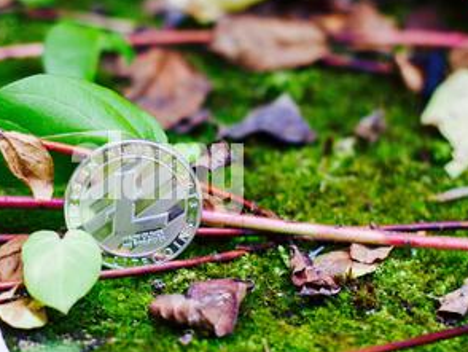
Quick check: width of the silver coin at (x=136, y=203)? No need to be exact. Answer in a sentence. It's about 4 cm across.
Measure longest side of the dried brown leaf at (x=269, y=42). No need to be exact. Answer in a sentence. I'd guess 4 cm.
